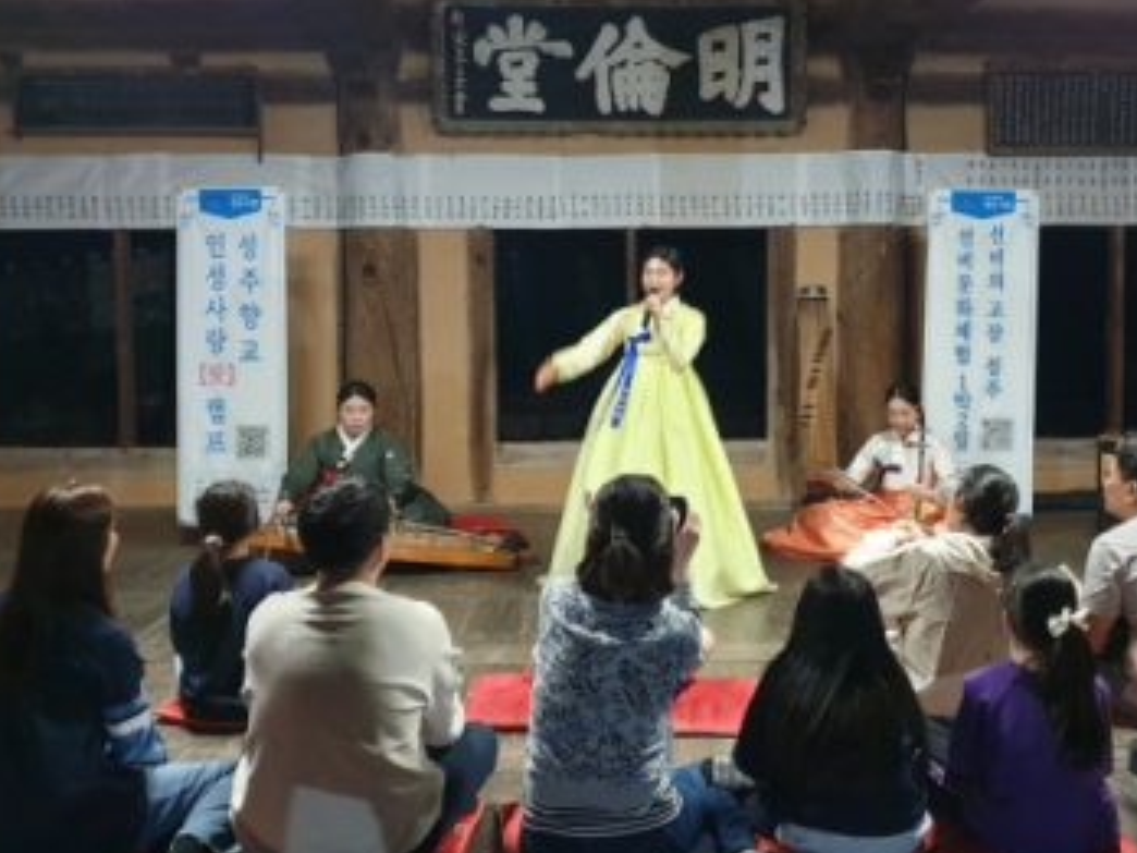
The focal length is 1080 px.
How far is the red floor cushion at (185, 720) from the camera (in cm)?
340.4
